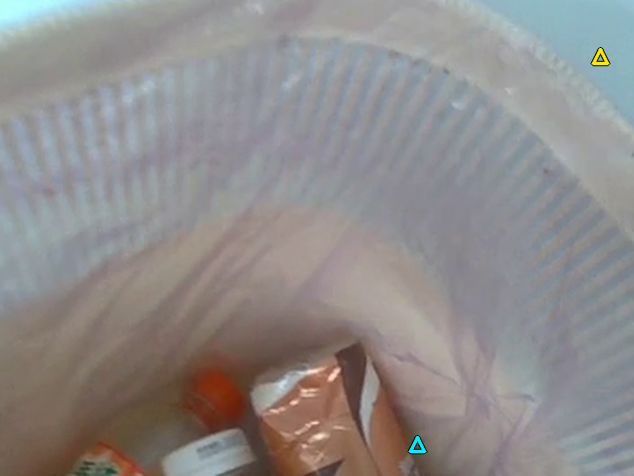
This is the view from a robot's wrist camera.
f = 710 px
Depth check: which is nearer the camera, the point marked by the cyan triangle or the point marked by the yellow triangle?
the point marked by the cyan triangle
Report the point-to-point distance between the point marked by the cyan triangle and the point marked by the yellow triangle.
approximately 29.8 centimeters
